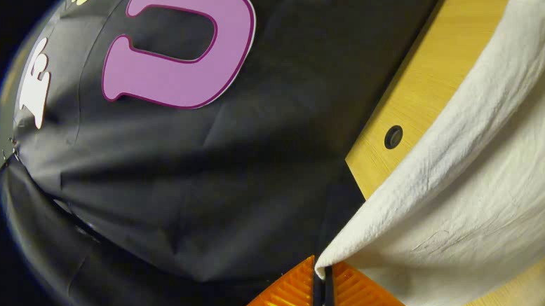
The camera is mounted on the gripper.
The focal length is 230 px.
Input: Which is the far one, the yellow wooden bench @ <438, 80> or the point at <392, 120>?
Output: the point at <392, 120>
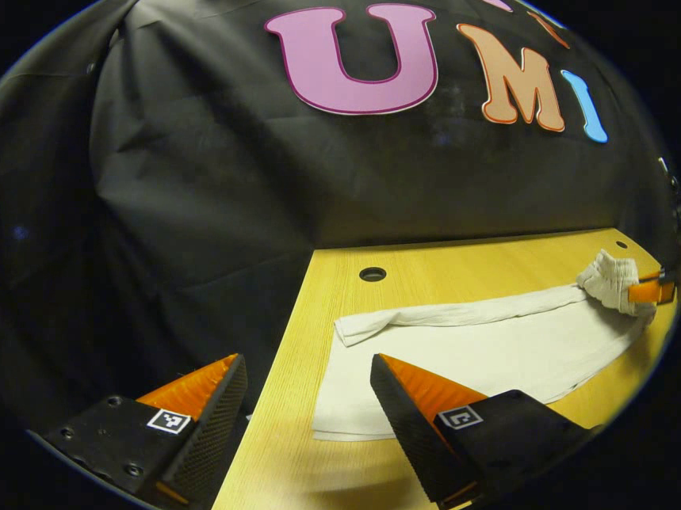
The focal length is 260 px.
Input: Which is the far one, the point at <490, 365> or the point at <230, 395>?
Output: the point at <490, 365>
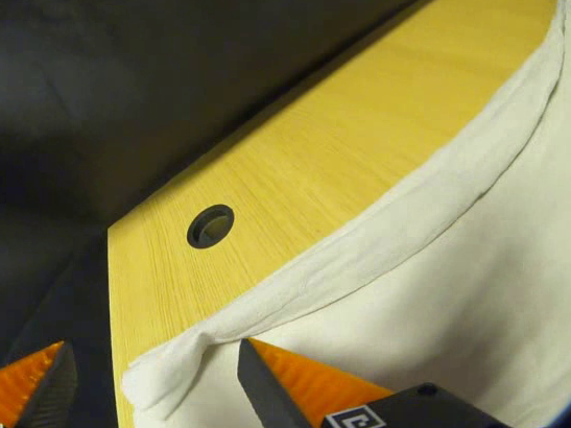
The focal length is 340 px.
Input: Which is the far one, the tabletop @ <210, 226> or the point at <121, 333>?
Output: the tabletop @ <210, 226>
